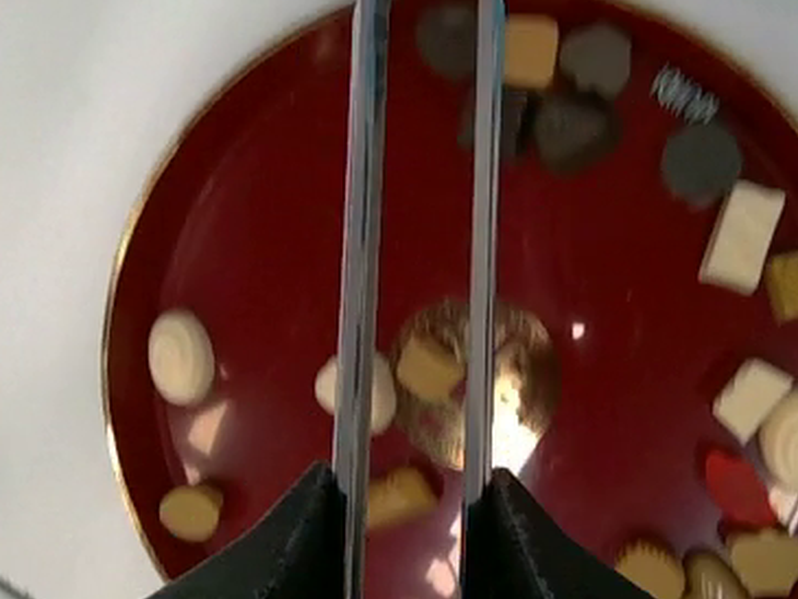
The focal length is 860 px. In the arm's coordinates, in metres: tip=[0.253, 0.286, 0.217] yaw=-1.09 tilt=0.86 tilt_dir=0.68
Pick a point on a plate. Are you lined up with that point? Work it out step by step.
Plate: pixel (628, 346)
Where the gripper would land if lowered straight down: (527, 407)
Gap right in the image ≈ 0.038 m
Gap up in the image ≈ 0.024 m
Image right, in the arm's axes = (cos(yaw), sin(yaw)) = (cos(-1.09), sin(-1.09)) = (0.462, -0.887)
Image up, in the arm's axes = (-sin(yaw), cos(yaw)) = (0.887, 0.462)
Move = gap right × image right + gap up × image up = 0.038 × (0.462, -0.887) + 0.024 × (0.887, 0.462) = (0.039, -0.023) m
Target = tip + move = (0.253, 0.286) + (0.039, -0.023) = (0.292, 0.263) m
Length of the move = √(0.039² + (-0.023)²) = 0.045 m
Lined up (within 0.02 m)? 0.045 ≥ 0.02, so no
